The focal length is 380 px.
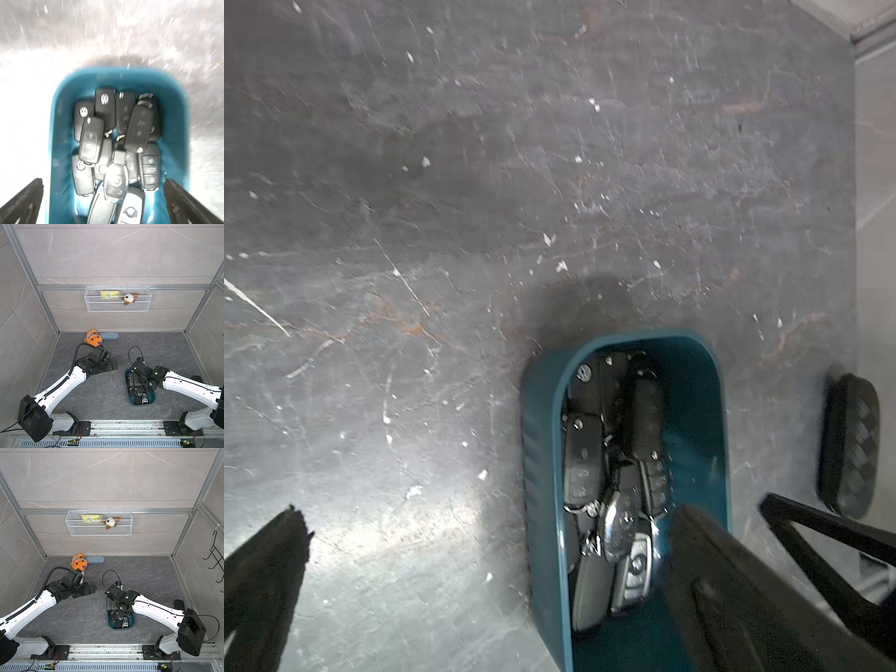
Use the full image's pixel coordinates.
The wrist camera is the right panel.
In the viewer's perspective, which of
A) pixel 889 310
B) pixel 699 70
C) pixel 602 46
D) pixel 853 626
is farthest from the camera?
pixel 889 310

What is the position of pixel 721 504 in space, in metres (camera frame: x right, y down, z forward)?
(0.126, 0.128, 0.342)

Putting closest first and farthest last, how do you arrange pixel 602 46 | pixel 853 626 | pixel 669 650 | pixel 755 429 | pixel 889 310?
pixel 853 626 < pixel 669 650 < pixel 602 46 < pixel 755 429 < pixel 889 310

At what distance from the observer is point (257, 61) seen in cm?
19.0

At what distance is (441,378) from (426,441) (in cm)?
4.2

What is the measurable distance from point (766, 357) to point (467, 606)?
40.6 centimetres

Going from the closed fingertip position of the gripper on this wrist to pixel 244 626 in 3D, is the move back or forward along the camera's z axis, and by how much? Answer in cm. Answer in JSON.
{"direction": "back", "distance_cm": 2.7}

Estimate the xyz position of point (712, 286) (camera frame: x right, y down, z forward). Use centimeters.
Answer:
(15.6, -5.1, 43.6)

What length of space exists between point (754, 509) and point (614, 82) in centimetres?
44.8

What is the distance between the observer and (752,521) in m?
0.475

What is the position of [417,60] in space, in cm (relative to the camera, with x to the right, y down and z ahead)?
(-10.2, -18.4, 24.7)

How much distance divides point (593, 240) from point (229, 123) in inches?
10.71

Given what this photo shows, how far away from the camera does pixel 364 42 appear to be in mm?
227

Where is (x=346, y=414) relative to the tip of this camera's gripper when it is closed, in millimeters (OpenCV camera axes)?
(-120, 1, 128)

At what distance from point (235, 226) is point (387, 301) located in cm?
9.6

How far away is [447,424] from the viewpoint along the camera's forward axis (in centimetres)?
26.4

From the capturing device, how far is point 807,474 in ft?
1.767

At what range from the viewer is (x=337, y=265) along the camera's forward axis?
21.9 cm

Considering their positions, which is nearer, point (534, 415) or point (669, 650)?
point (534, 415)

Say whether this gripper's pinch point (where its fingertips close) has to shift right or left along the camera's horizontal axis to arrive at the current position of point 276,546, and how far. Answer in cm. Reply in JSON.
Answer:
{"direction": "left", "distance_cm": 4.3}

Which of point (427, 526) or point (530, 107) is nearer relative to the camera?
point (427, 526)

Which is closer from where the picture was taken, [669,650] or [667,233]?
[669,650]

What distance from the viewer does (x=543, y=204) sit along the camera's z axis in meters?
0.311

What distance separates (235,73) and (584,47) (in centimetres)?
27.4

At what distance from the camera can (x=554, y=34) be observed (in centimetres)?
31.5

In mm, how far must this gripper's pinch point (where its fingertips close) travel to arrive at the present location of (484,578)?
228

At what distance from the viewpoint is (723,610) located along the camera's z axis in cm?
9.0
